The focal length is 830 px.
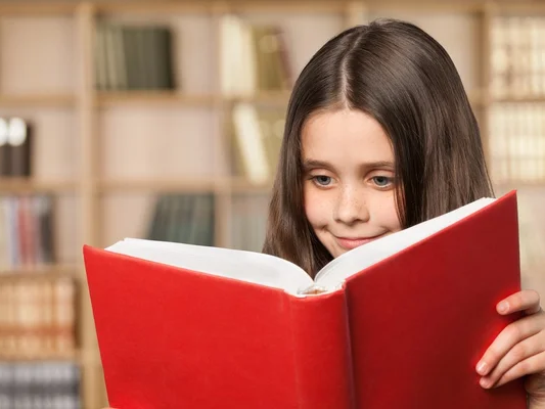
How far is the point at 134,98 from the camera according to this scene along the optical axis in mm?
3777

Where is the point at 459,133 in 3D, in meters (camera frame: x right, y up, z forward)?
(0.25, 0.10, 1.13)

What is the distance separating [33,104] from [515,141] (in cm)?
224

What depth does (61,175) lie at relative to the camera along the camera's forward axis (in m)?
4.03

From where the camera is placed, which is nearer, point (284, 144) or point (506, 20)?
point (284, 144)

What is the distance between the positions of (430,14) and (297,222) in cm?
303

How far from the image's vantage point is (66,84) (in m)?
4.00

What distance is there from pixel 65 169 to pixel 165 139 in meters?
0.50

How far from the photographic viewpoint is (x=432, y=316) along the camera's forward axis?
883 millimetres

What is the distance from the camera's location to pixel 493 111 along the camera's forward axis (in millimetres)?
3751

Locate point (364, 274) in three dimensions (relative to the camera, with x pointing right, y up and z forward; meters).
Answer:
(0.09, -0.07, 0.81)

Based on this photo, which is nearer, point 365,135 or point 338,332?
point 338,332

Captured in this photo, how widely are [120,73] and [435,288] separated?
307 cm

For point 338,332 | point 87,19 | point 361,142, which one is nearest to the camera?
point 338,332

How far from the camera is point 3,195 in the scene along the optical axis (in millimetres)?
3834

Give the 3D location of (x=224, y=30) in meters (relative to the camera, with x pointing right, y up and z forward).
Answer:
(-0.21, 0.78, 3.71)

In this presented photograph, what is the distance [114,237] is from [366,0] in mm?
1627

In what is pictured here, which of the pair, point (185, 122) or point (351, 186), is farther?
point (185, 122)

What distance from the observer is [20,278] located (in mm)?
3815

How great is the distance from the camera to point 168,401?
3.12 feet

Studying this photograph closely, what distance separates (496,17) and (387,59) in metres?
3.02

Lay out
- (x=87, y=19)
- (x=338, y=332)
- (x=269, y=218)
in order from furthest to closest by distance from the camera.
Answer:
(x=87, y=19)
(x=269, y=218)
(x=338, y=332)

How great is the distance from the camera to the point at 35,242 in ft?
12.3
